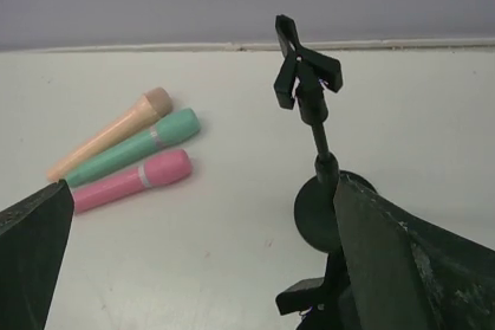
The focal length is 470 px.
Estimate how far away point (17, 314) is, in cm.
10.8
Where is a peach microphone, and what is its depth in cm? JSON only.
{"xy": [151, 108], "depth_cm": 72.4}
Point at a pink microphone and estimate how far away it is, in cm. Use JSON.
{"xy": [169, 167], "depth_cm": 66.0}
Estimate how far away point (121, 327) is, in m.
0.60
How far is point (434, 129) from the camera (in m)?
0.61
